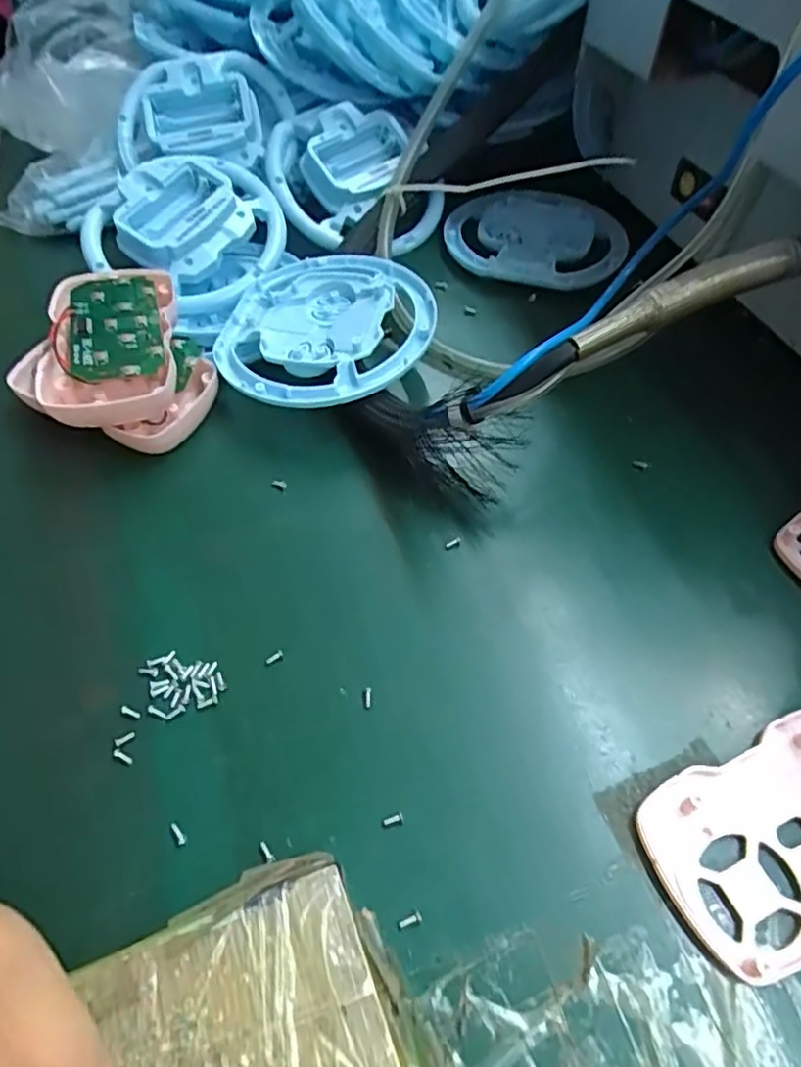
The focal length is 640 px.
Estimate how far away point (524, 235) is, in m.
0.364
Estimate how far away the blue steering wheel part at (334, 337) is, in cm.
31.3
